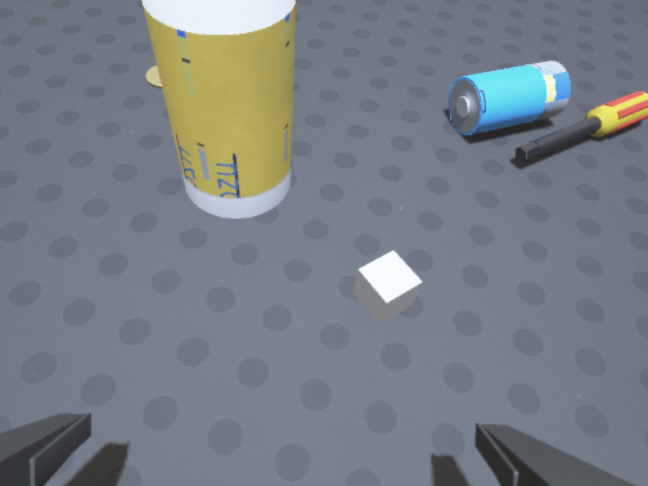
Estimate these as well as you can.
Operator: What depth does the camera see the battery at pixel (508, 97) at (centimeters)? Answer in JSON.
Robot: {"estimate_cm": 26.9}
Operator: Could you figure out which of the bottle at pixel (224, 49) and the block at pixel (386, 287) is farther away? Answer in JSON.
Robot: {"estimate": "block"}
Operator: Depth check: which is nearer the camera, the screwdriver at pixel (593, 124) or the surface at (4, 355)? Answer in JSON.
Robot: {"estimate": "surface at (4, 355)"}
